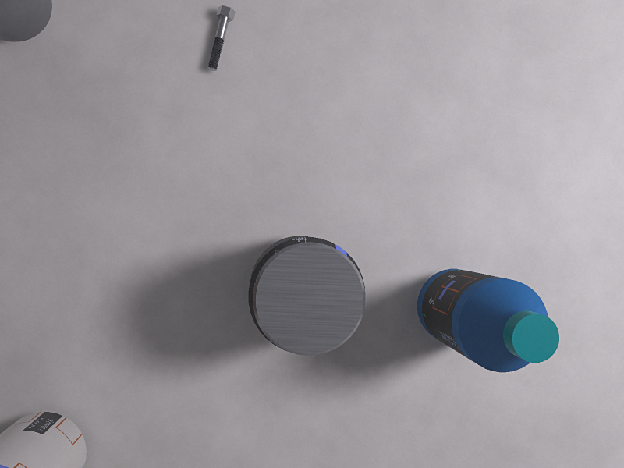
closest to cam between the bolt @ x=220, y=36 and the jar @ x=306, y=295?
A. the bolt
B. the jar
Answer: B
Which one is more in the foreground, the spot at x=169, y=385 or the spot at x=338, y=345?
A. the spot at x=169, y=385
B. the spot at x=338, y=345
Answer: B
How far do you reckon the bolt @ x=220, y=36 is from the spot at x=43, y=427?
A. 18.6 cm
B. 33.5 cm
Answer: B
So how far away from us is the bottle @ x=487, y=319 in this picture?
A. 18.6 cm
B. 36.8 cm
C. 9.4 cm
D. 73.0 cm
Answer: B
